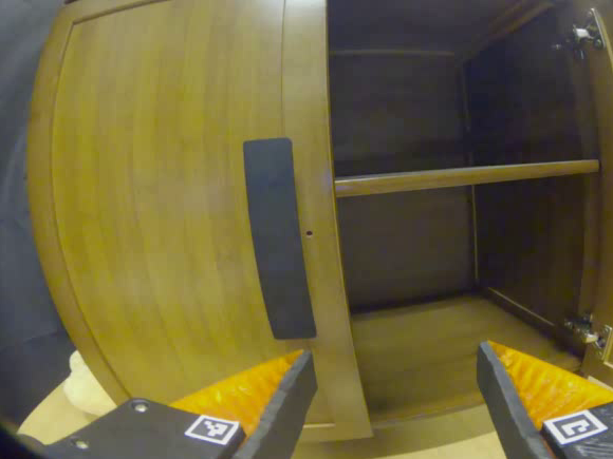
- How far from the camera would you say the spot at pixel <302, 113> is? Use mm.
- 60 millimeters
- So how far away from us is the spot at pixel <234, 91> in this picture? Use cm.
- 5.9 centimeters
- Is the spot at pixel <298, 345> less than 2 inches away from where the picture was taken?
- no
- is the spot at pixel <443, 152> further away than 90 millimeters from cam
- yes
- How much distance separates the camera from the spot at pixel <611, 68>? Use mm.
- 50 millimeters
